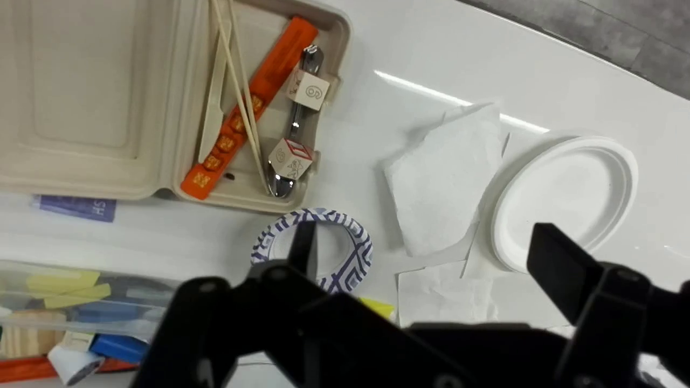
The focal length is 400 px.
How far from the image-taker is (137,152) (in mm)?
421

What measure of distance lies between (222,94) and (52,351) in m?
0.382

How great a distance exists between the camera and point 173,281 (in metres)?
0.512

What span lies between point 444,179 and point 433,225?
64 millimetres

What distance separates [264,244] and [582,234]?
1.573 ft

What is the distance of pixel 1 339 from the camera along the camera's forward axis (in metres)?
0.474

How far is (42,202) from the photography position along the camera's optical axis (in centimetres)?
43.1

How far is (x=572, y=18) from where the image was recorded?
4.007 feet

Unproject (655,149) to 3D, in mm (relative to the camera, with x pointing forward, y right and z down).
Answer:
(558, 433, -66)

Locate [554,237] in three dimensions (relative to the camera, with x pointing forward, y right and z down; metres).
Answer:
(0.142, 0.074, 0.015)

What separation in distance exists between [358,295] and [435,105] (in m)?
0.297

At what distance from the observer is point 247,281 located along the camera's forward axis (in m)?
0.120

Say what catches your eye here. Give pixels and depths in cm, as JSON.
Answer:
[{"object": "spoon", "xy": [296, 120], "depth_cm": 42.8}, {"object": "orange-red strip", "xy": [271, 70], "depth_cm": 39.7}]

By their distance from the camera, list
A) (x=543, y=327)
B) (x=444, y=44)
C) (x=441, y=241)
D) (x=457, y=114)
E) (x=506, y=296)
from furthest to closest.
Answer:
(x=543, y=327) → (x=506, y=296) → (x=441, y=241) → (x=457, y=114) → (x=444, y=44)

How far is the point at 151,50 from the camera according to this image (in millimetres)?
377

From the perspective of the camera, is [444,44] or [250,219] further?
[250,219]

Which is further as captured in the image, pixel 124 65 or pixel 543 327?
pixel 543 327

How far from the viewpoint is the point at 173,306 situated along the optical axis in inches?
3.94
